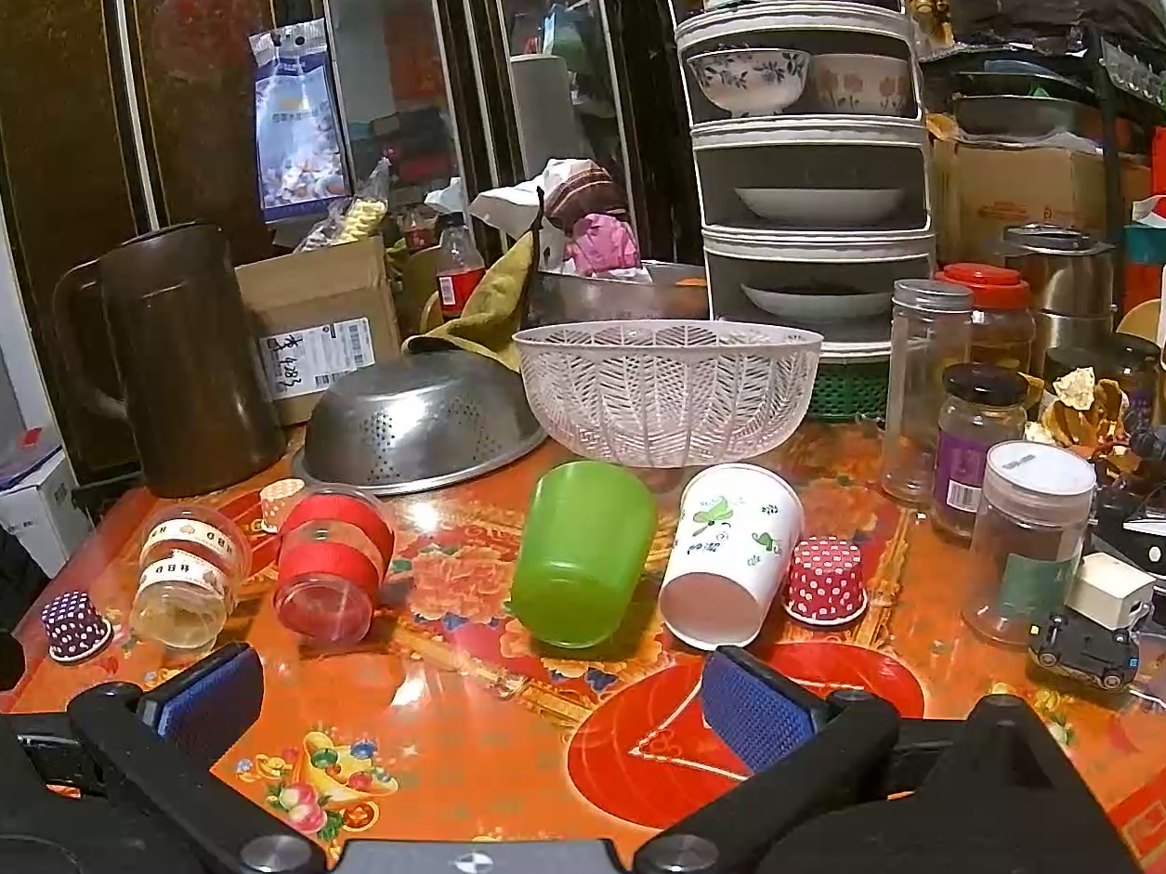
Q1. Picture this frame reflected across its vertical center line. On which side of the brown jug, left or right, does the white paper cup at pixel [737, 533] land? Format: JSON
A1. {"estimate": "left"}

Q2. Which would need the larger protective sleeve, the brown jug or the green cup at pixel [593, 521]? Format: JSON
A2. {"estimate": "the brown jug"}

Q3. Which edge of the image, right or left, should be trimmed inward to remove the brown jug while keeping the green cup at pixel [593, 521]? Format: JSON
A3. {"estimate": "left"}

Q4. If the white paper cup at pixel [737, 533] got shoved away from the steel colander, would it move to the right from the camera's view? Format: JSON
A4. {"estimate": "yes"}

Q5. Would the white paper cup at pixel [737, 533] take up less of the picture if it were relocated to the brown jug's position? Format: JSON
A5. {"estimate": "yes"}

